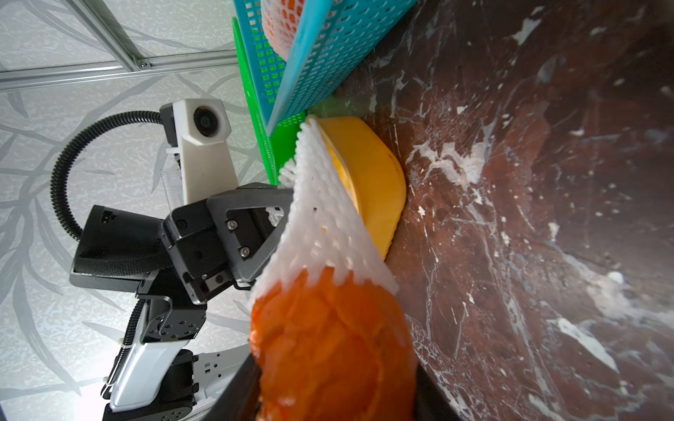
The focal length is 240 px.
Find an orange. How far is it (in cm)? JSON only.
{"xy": [331, 341], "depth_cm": 6.5}
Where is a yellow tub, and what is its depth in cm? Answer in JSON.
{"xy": [366, 164], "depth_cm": 22.2}
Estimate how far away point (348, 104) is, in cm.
32.2
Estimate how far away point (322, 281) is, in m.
0.074
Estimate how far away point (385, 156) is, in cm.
23.4
